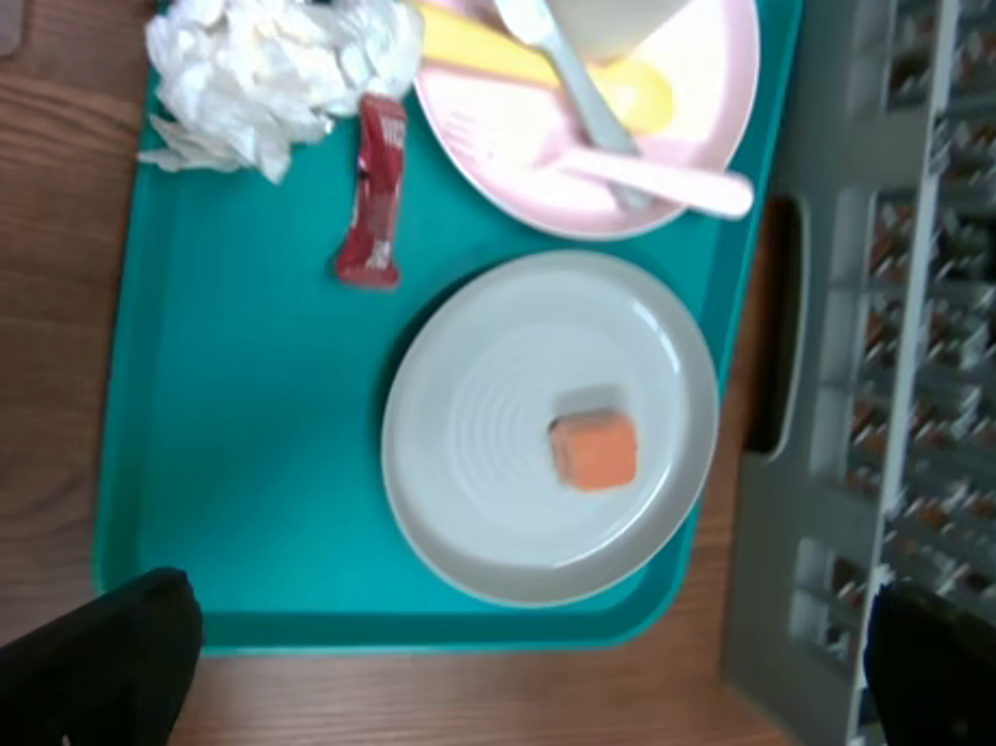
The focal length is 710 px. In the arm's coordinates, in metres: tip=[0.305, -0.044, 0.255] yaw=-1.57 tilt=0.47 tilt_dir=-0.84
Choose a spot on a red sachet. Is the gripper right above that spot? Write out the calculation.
Red sachet: pixel (366, 266)
Going straight down, the gripper lands at: (335, 349)
Offset right in the image ≈ 0.013 m
Offset up in the image ≈ 0.039 m
Image right, in the arm's axes = (cos(yaw), sin(yaw)) = (cos(-1.57), sin(-1.57)) = (0.001, -1.000)
Image up, in the arm's axes = (-sin(yaw), cos(yaw)) = (1.000, 0.001)
Move = offset right × image right + offset up × image up = 0.013 × (0.001, -1.000) + 0.039 × (1.000, 0.001) = (0.039, -0.013) m
Goal = tip + move = (0.305, -0.044) + (0.039, -0.013) = (0.344, -0.057) m
Distance to move = √(0.039² + (-0.013)²) = 0.041 m
Lined up (within 0.02 m)? 0.041 ≥ 0.02, so no
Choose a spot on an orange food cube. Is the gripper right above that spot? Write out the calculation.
Orange food cube: pixel (592, 438)
Going straight down, the gripper lands at: (335, 349)
Offset right in the image ≈ 0.124 m
Offset up in the image ≈ -0.048 m
Image right, in the arm's axes = (cos(yaw), sin(yaw)) = (cos(-1.57), sin(-1.57)) = (0.001, -1.000)
Image up, in the arm's axes = (-sin(yaw), cos(yaw)) = (1.000, 0.001)
Move = offset right × image right + offset up × image up = 0.124 × (0.001, -1.000) + (-0.048) × (1.000, 0.001) = (-0.048, -0.124) m
Goal = tip + move = (0.305, -0.044) + (-0.048, -0.124) = (0.257, -0.168) m
Distance to move = √((-0.048)² + (-0.124)²) = 0.133 m
Lined up (within 0.02 m)? 0.133 ≥ 0.02, so no
